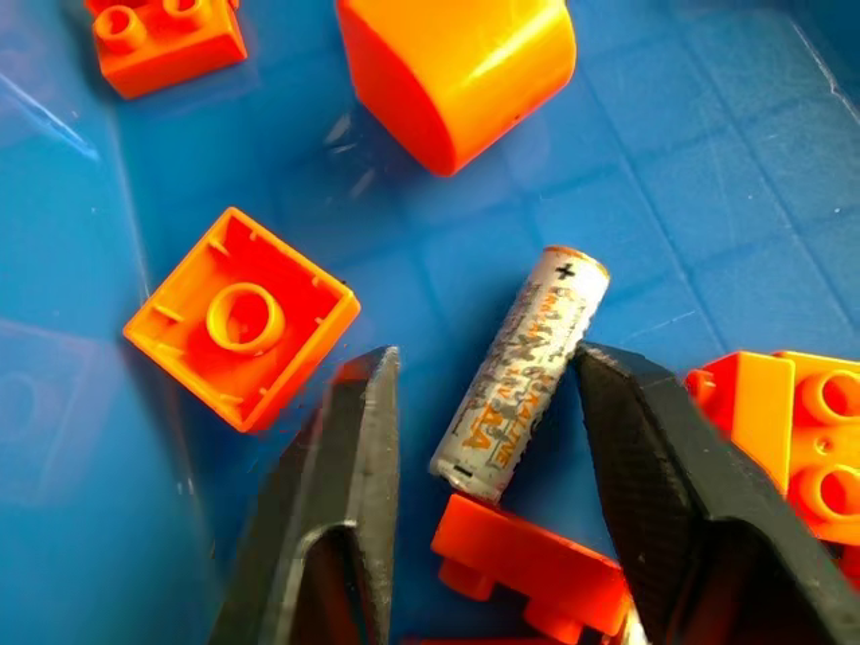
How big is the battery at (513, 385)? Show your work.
Physical size ≈ 4.8 cm
Endpoints: (461, 489), (580, 253)
Size in pixels = √((580 - 461)² + (489 - 253)²) = 264 px
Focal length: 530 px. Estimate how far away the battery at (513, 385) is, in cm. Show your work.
Distance = focal length · physical size / size in pixels = 530 · 4.8 / 264 = 9.6 cm
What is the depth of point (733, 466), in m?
0.064
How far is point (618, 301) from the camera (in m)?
0.107
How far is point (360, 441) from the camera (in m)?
0.075
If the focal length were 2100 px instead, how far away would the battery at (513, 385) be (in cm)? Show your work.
Distance = focal length · physical size / size in pixels = 2100 · 4.8 / 264 = 38.2 cm
